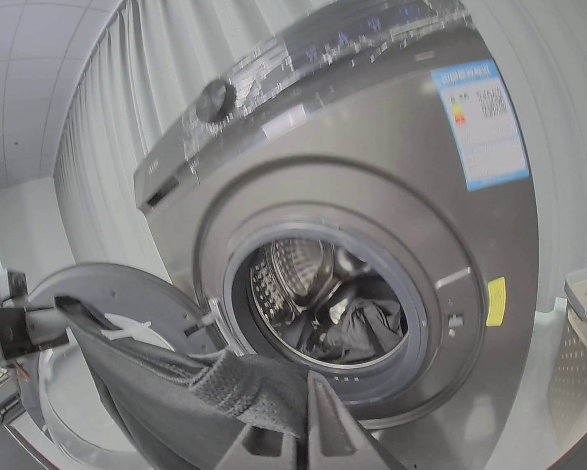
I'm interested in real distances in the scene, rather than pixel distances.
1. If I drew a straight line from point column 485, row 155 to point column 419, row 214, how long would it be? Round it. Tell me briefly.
Somewhere around 9 cm.
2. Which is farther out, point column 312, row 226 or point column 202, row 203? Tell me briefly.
The farther one is point column 202, row 203.
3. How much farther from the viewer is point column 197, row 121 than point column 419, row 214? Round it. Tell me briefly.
I'd say 8 cm.
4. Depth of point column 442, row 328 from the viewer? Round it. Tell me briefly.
Depth: 21 cm.
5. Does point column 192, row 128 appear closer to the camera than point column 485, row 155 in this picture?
nope
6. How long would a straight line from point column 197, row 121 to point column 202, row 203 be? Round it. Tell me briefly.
12 cm or so.
